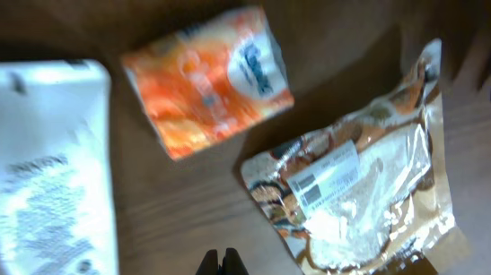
Input: If the white Pantene tube is struck on the side facing toward the orange Kleenex pack, which way does it get knocked from the camera's view, right or left?
Output: left
Input: Suppose the white Pantene tube leans over sideways onto the orange Kleenex pack. Which side of the white Pantene tube should be propped, right or left, camera's view?
Output: right
